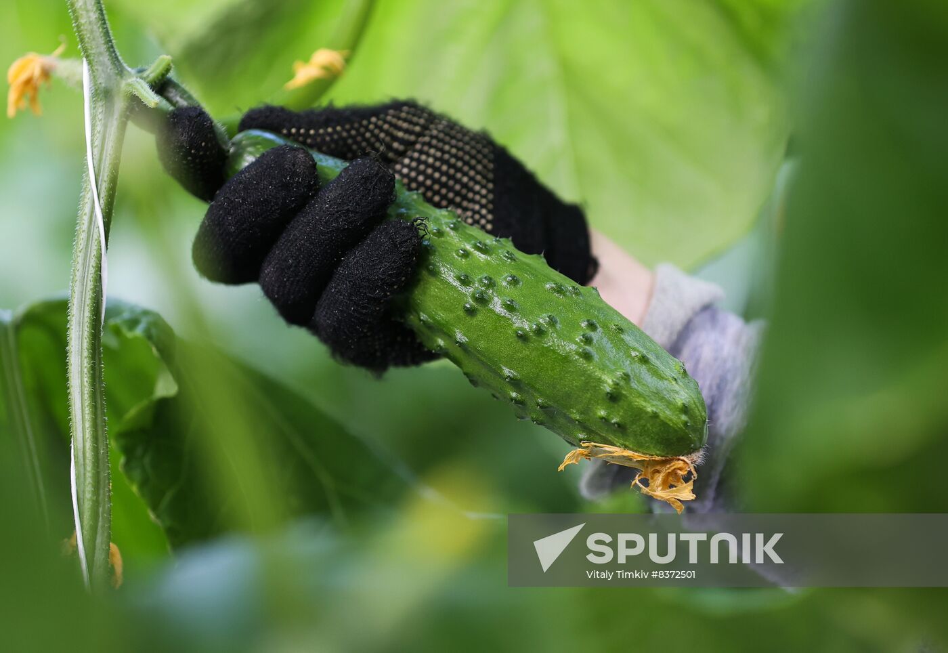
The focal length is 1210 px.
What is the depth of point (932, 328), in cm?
22.1
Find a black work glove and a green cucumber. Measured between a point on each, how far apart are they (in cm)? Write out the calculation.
Black work glove: at (347, 215), depth: about 39.0 cm
Green cucumber: at (535, 334), depth: about 37.2 cm
Difference across the image: about 7.1 cm
Depth difference = 39.0 - 37.2 = 1.8 cm
Distance = sqrt(difference across the image^2 + depth difference^2) = sqrt(7.1^2 + 1.8^2) = 7.3 cm
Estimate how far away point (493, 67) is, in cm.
59.1
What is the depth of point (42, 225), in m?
0.542
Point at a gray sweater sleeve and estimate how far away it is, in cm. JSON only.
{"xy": [712, 370], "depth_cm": 48.7}
